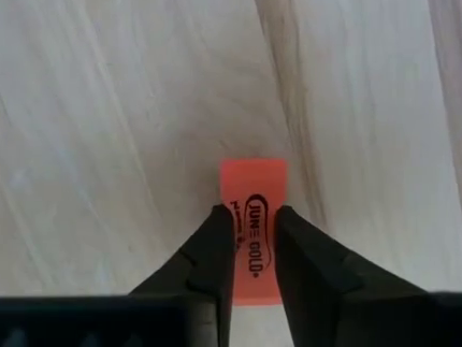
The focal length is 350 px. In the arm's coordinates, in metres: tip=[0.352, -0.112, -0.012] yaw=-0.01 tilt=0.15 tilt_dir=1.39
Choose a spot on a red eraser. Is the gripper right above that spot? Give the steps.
Red eraser: pixel (253, 199)
Going straight down, the gripper lands at: (248, 217)
Gap right in the image ≈ 0.001 m
Gap up in the image ≈ 0.008 m
Image right, in the arm's axes = (cos(yaw), sin(yaw)) = (cos(-0.01), sin(-0.01)) = (1.000, -0.010)
Image up, in the arm's axes = (-sin(yaw), cos(yaw)) = (0.010, 1.000)
Move = gap right * image right + gap up * image up = 0.001 * (1.000, -0.010) + 0.008 * (0.010, 1.000) = (0.001, 0.008) m
Goal = tip + move = (0.352, -0.112) + (0.001, 0.008) = (0.353, -0.104) m
Distance to move = sqrt(0.001^2 + 0.008^2) = 0.008 m
Lined up (within 0.02 m)? 0.008 < 0.02, so yes
